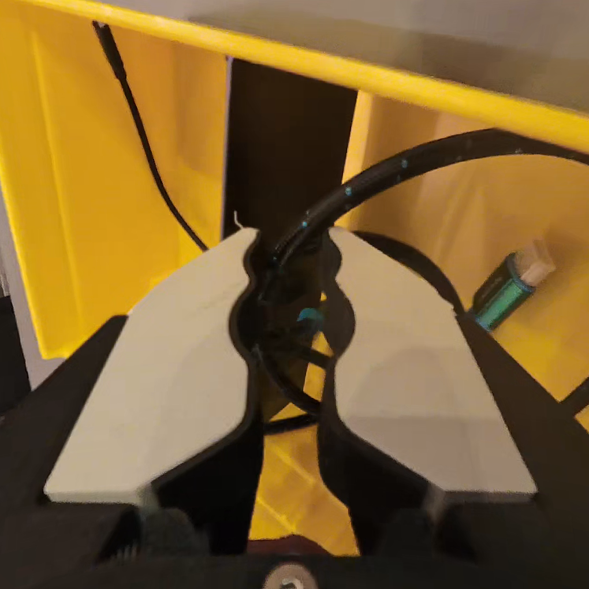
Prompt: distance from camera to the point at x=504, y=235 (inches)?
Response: 7.2 in

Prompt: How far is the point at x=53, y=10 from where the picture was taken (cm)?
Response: 21.4 cm

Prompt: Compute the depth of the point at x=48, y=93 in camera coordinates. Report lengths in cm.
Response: 23.4 cm

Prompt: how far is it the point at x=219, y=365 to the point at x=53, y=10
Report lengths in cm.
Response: 22.2 cm

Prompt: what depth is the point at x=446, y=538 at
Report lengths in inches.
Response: 2.5 in

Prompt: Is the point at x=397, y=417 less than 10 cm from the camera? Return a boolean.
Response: true

